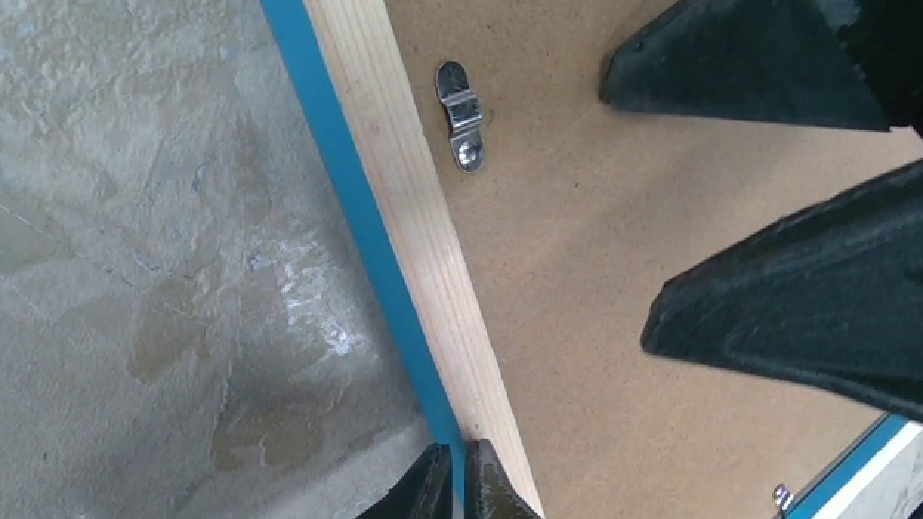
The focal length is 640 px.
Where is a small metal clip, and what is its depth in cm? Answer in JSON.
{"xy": [459, 101], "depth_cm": 13.5}
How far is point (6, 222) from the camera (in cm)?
10.5
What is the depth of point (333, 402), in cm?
14.8
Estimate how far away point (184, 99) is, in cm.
11.4
